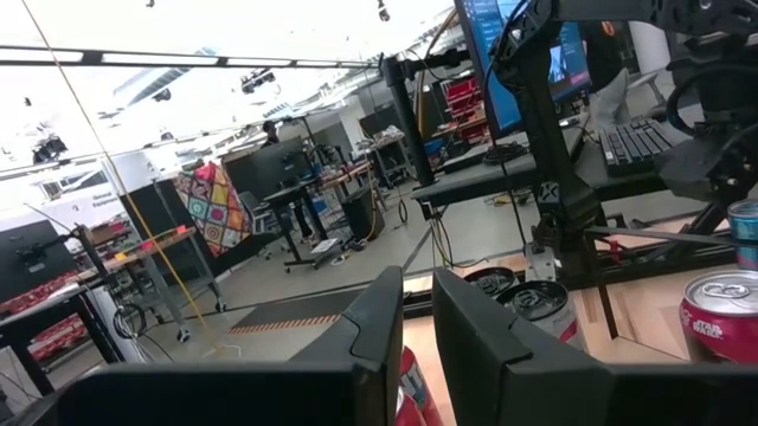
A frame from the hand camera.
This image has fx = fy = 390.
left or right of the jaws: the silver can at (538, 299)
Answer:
right
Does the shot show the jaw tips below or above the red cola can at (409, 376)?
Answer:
above
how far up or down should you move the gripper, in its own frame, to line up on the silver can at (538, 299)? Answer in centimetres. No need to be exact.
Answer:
10 down
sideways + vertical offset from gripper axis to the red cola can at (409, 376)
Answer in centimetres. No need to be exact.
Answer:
2 to the right, 25 down
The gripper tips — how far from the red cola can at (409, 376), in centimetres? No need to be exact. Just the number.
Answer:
35
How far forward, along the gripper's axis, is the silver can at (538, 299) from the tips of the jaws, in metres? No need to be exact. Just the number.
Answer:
0.15
